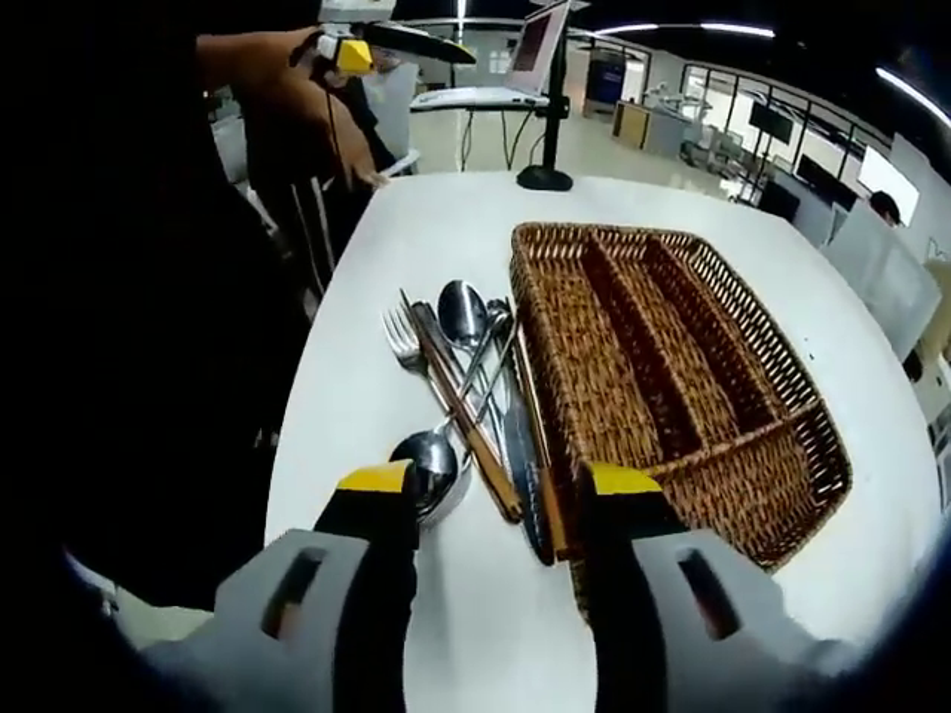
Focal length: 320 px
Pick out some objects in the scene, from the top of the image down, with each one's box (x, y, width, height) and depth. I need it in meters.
brown wicker basket: [513, 224, 337, 346]; 0.222 m
metal spoon: [437, 281, 68, 177]; 0.258 m
brown wooden chopstick: [401, 293, 122, 230]; 0.160 m
silver fork: [382, 307, 92, 165]; 0.259 m
brown wooden chopstick: [514, 336, 55, 224]; 0.154 m
metal knife: [502, 358, 52, 208]; 0.204 m

